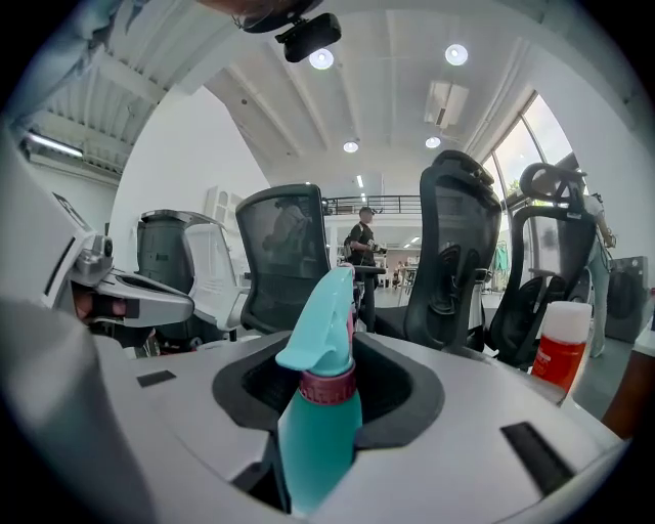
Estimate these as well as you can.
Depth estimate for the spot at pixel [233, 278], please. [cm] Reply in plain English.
Along the camera's viewing axis, the spot at pixel [233, 278] is 73.0 centimeters out.

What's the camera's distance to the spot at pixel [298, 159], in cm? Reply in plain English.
Measured from the camera, the spot at pixel [298, 159] is 633.9 centimeters away.

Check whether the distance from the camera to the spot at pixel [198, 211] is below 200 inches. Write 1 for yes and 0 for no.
1

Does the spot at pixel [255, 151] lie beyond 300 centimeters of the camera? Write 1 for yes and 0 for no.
1

